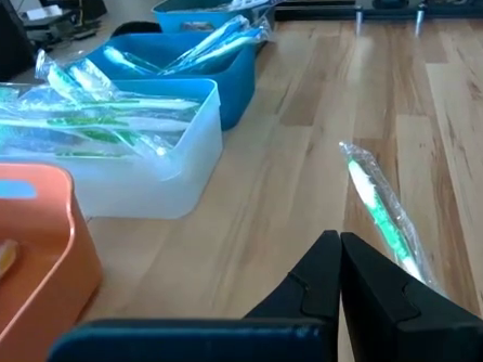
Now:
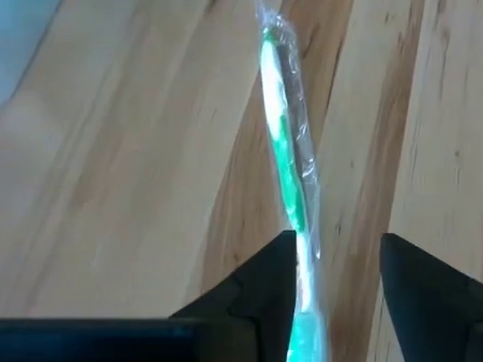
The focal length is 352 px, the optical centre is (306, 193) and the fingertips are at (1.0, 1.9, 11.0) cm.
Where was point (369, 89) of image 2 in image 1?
[424, 179]
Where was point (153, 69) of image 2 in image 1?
[281, 185]
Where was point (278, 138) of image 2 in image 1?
[375, 207]
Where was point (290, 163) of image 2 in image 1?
[386, 218]
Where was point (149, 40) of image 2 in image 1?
[275, 171]
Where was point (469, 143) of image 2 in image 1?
out of view
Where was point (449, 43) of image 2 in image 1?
[466, 152]
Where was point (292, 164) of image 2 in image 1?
[389, 218]
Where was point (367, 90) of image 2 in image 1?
[423, 180]
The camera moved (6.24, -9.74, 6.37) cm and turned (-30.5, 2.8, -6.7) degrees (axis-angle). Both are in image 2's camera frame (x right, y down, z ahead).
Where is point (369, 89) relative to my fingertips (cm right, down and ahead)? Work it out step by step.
Same point in image 1: (424, 179)
Lens distortion: small
Without the rotation = (424, 179) rotated by (30.5, -2.8, 6.7) degrees = (437, -14)
Shift in y = -14 - 89 = -103 px
Pixels from centre = -14 - 193 = -207 px
Depth = (focal length * move down - pixels from centre * move ahead) / shift = (352 * (-9.74) - (-207) * 6.37) / (-103) = (-3428.48 - (-1318.59)) / (-103) = -2109.89 / (-103) = 20.5 cm
Right of the camera = (x - centre x) * depth / focal length = (369 - 306) * 20.5 / 352 = 3.7 cm
Down from the camera = (y - centre y) * depth / focal length = (89 - 193) * 20.5 / 352 = -6.1 cm
From the fingertips = (right, down, depth) - fingertips = (3.7, -6.1, 20.5) - (1.0, 1.9, 11.0) = (2.7, -8.0, 9.5) cm
Would closing now pinch that exact spot? no
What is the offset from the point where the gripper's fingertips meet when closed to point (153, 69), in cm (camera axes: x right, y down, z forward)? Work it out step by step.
Same point in image 1: (281, 185)
Lens distortion: small
Without the rotation = (281, 185) rotated by (30.5, -2.8, 6.7) degrees = (271, -30)
Shift in x = 271 - 153 = 118 px
Pixels from centre = 271 - 306 = -35 px
Depth = (focal length * move right - pixels from centre * move ahead) / shift = (352 * 6.24 - (-35) * 6.37) / 118 = (2196.48 - (-222.95)) / 118 = 2419.43 / 118 = 20.5 cm
Right of the camera = (x - centre x) * depth / focal length = (153 - 306) * 20.5 / 352 = -8.9 cm
Down from the camera = (y - centre y) * depth / focal length = (69 - 193) * 20.5 / 352 = -7.2 cm
From the fingertips = (right, down, depth) - fingertips = (-8.9, -7.2, 20.5) - (1.0, 1.9, 11.0) = (-9.9, -9.1, 9.5) cm
Would closing now pinch that exact spot? no
